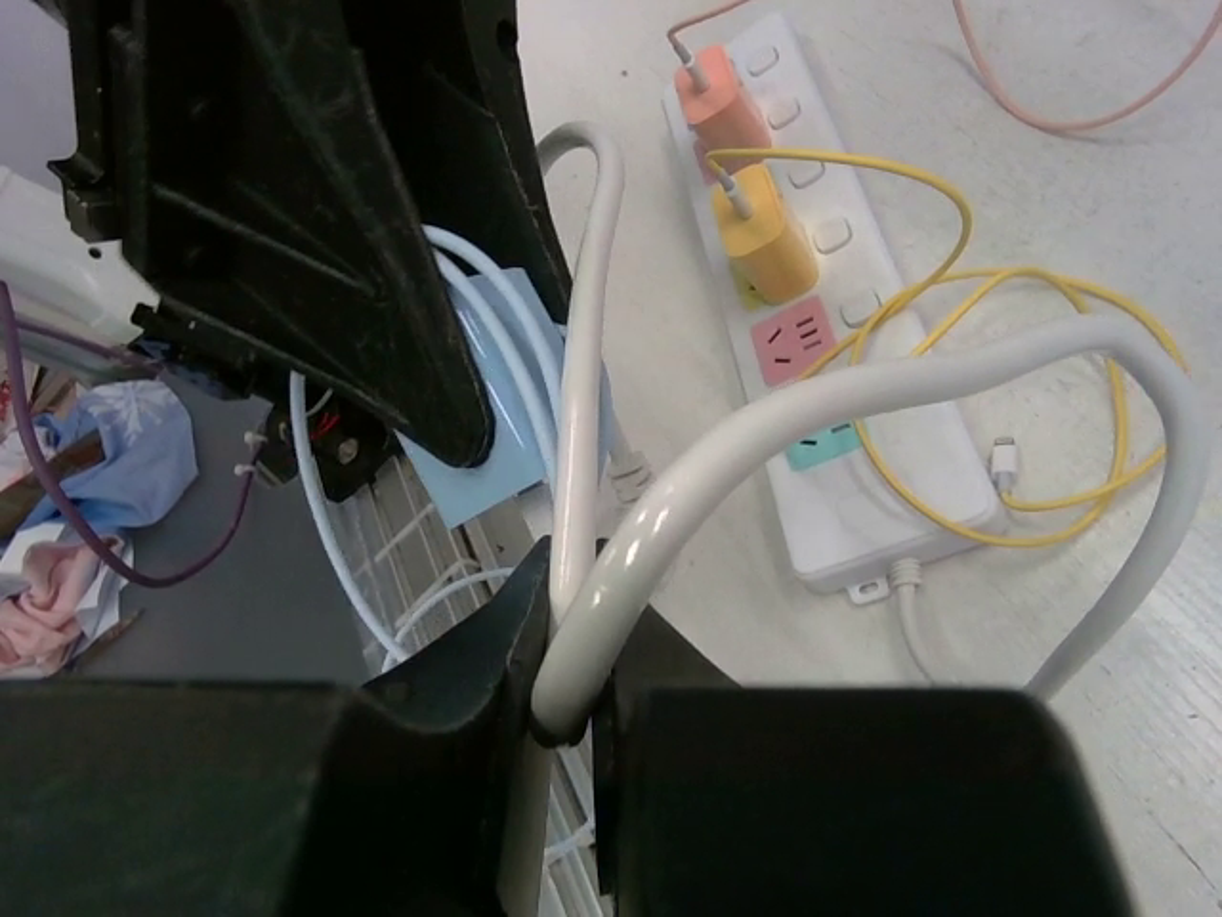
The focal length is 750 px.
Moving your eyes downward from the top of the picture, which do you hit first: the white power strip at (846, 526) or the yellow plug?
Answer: The yellow plug.
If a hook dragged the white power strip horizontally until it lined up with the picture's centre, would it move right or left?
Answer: Left.
